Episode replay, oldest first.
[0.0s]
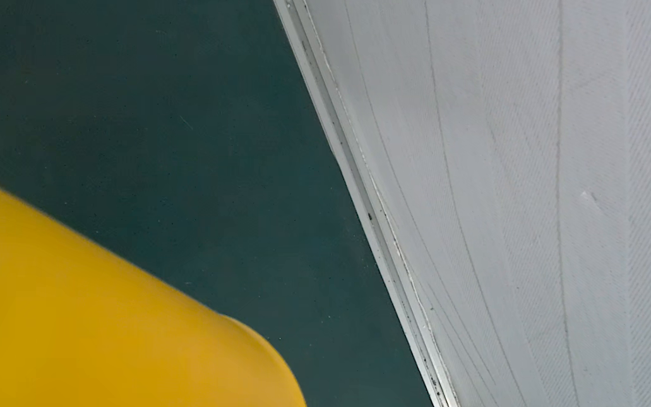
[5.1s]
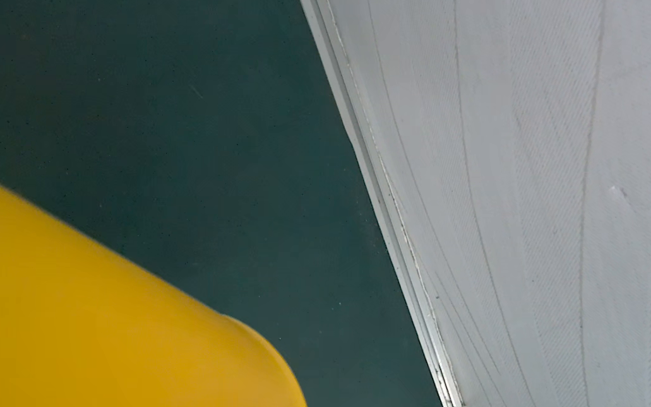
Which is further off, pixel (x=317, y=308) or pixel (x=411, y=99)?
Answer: pixel (x=411, y=99)
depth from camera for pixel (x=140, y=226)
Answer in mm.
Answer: roughly 255mm
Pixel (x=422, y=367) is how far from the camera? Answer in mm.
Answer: roughly 332mm
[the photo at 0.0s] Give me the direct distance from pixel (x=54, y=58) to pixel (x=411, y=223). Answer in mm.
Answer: roughly 279mm
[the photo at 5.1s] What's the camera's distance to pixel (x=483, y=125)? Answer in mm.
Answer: roughly 303mm
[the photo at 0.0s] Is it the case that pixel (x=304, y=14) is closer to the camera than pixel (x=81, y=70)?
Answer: nope
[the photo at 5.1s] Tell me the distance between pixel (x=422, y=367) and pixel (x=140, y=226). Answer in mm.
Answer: roughly 229mm
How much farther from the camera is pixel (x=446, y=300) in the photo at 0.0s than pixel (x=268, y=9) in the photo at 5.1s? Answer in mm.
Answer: 50mm
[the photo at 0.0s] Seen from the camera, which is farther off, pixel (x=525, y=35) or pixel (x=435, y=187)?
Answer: pixel (x=435, y=187)
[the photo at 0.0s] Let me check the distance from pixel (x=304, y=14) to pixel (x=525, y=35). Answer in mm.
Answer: roughly 205mm
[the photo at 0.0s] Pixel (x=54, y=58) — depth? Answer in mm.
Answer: roughly 282mm
